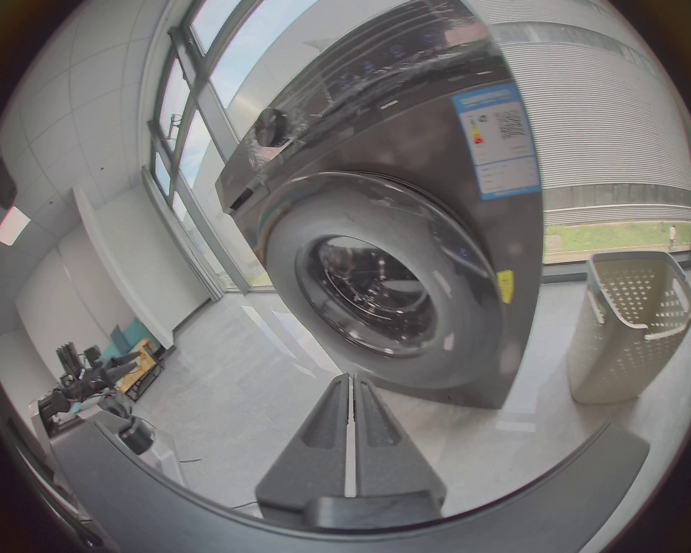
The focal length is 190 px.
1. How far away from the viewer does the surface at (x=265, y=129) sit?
22.5 centimetres
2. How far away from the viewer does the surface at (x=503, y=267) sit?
19.1 centimetres
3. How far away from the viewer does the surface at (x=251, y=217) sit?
38.2 centimetres
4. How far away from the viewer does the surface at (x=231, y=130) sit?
100.9 centimetres
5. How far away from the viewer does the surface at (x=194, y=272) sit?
280.9 centimetres
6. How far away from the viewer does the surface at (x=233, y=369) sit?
111.3 centimetres
